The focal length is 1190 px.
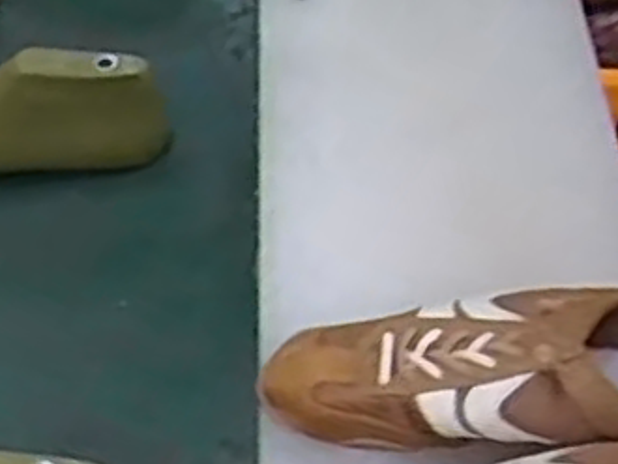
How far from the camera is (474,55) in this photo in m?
0.95

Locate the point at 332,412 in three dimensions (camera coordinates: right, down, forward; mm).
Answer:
(12, 98, 655)

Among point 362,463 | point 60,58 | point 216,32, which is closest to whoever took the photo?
point 362,463

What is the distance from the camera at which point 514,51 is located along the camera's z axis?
962mm

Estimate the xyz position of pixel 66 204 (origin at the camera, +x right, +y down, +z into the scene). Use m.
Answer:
(-0.170, -0.019, 0.832)

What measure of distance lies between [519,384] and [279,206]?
0.21 metres

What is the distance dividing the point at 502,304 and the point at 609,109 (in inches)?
15.34

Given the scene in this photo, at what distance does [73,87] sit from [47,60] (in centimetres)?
2.7

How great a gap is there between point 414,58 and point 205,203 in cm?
19.7

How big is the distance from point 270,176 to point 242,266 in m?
0.08

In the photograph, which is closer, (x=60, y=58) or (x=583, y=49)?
(x=60, y=58)

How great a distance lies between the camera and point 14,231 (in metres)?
0.81

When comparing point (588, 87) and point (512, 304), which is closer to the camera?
point (512, 304)

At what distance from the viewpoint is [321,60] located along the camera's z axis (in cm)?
86.3

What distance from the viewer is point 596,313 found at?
2.186 ft

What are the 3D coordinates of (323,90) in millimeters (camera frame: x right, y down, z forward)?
(10, -101, 854)

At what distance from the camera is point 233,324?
820 millimetres

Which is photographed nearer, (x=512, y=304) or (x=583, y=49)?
(x=512, y=304)

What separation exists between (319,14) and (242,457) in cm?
34.6

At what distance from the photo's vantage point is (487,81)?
96.0 centimetres

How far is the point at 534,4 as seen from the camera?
0.96m

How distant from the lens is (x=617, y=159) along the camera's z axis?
99.5cm

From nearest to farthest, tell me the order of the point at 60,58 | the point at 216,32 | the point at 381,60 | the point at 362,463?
the point at 362,463
the point at 60,58
the point at 381,60
the point at 216,32
